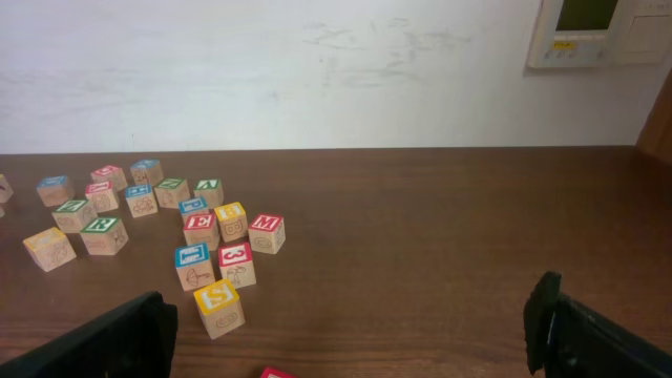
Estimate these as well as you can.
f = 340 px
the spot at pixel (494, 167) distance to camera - 0.561 m.
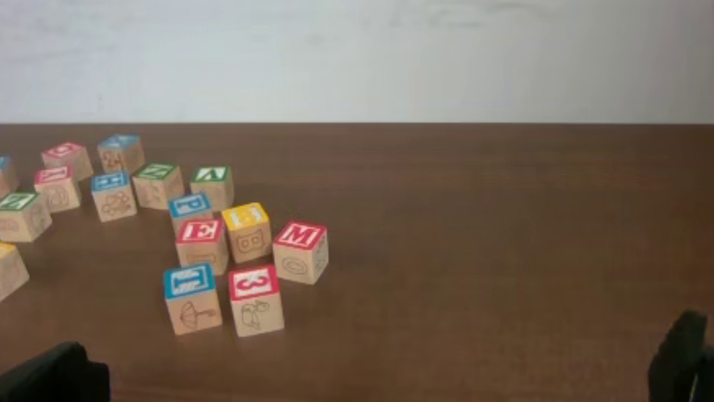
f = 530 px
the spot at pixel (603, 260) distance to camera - 0.398 m.
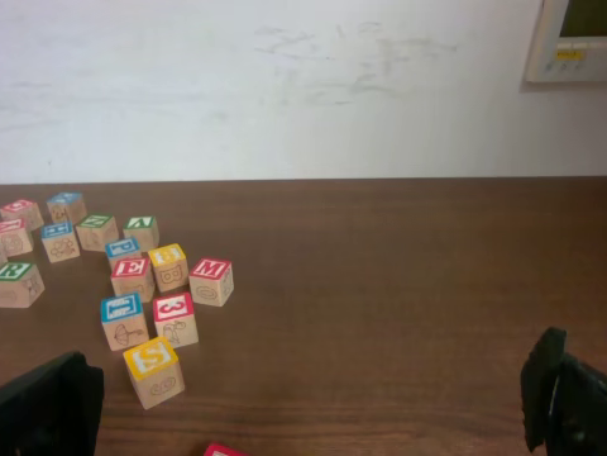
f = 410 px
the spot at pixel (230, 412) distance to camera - 0.280 m.
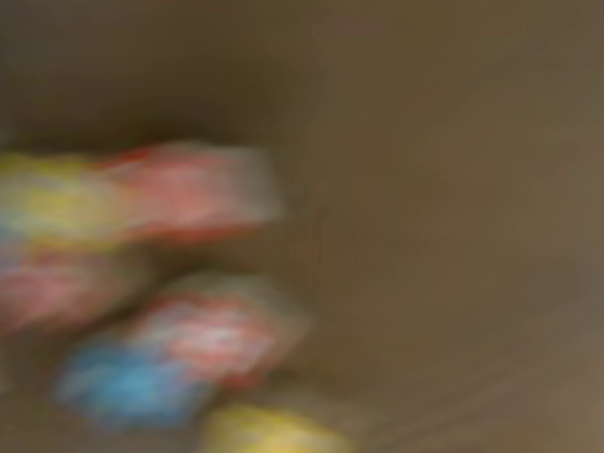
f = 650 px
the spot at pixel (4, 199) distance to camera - 0.267 m.
